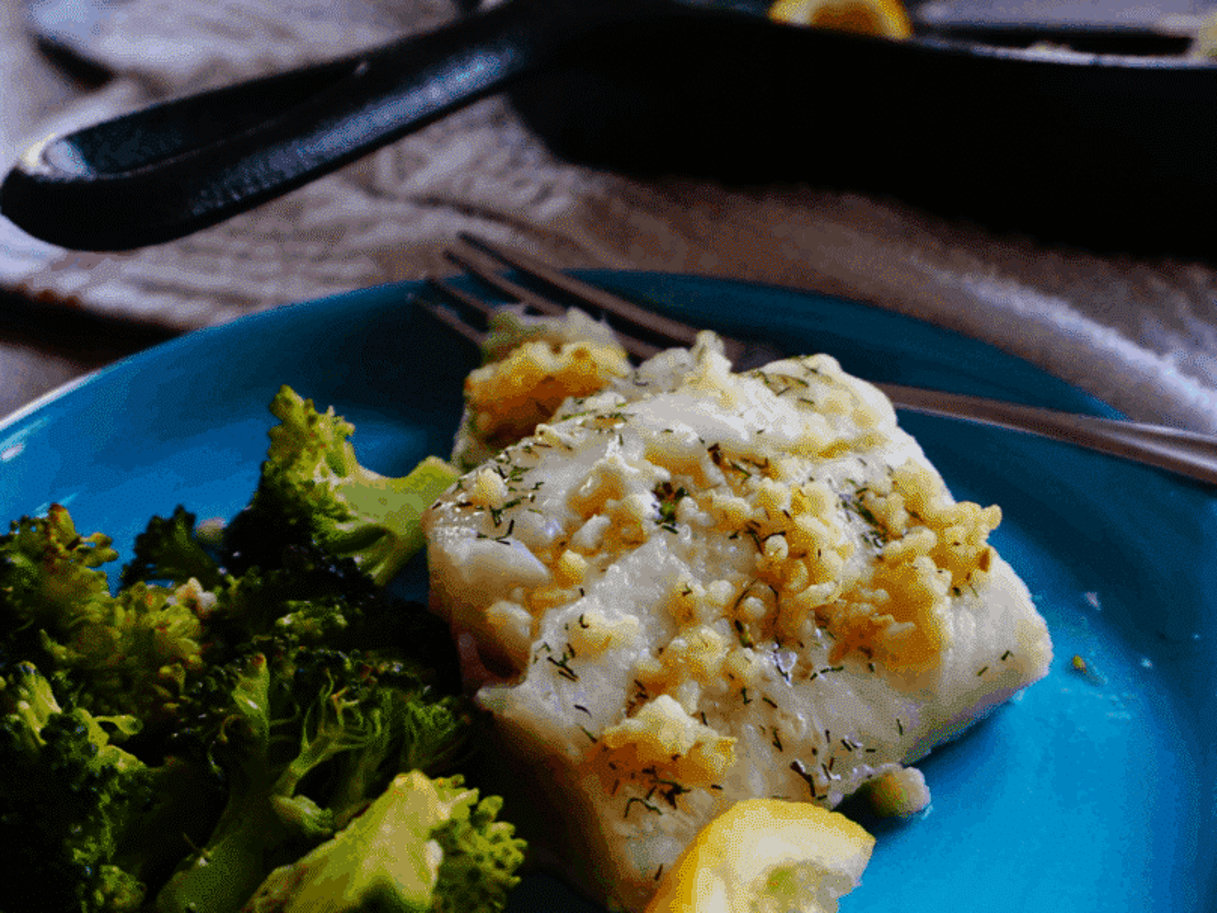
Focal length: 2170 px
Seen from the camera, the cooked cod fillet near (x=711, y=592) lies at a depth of 38.3 centimeters.
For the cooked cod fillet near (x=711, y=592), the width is 9.8 centimeters.
